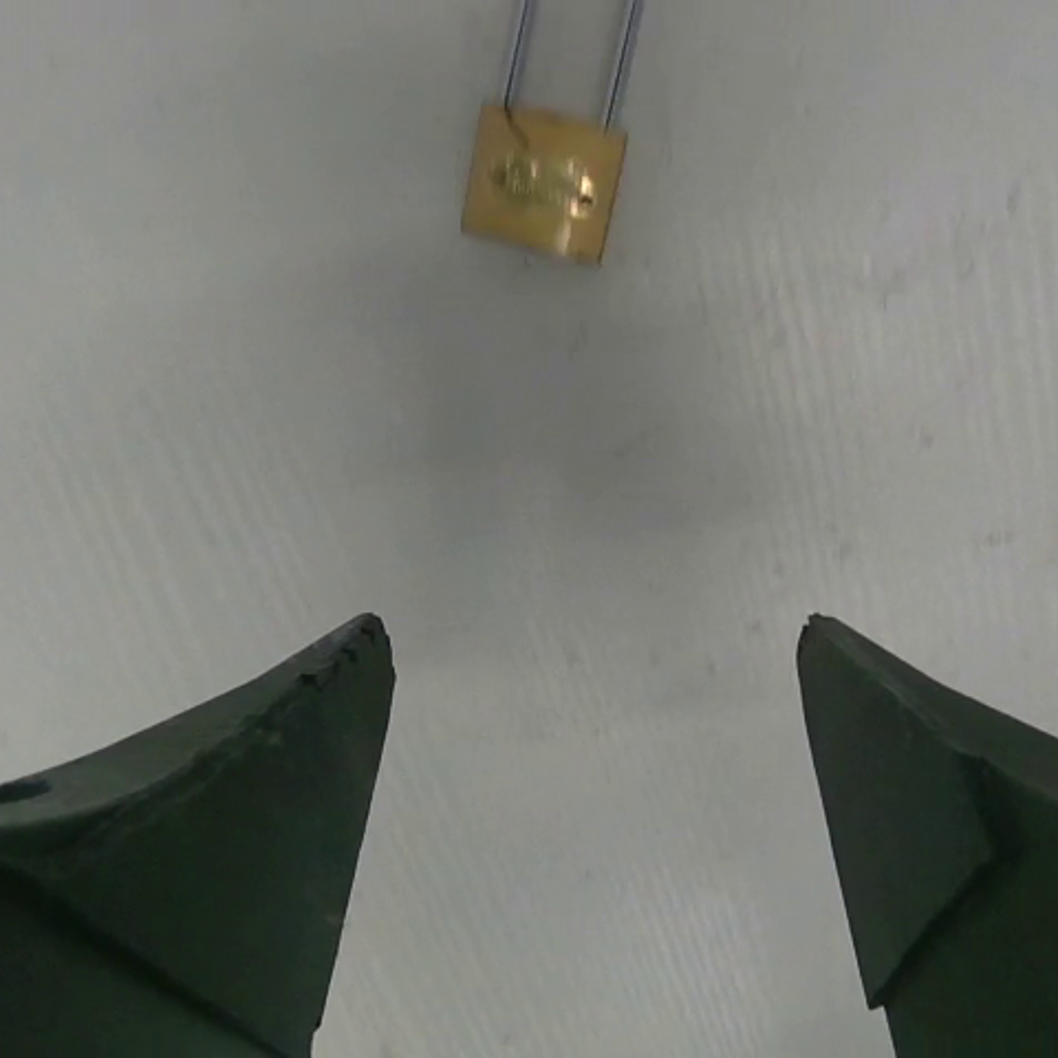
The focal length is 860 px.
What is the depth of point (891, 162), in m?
0.181
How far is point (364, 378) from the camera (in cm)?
19.4
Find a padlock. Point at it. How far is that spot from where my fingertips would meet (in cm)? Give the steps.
Where the fingertips would meet: pixel (596, 637), depth ≈ 14.9 cm
Padlock: pixel (545, 175), depth ≈ 17.2 cm
Forward = object depth - fingertip depth = 17.2 - 14.9 = 2.3 cm
Right of the fingertips ≈ -1.1 cm
Down from the fingertips ≈ -9.0 cm
Straight-line distance = sqrt(forward^2 + right^2 + down^2) = sqrt(2.3^2 + (-1.1)^2 + (-9.0)^2) = 9.4 cm
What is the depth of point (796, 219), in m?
0.184
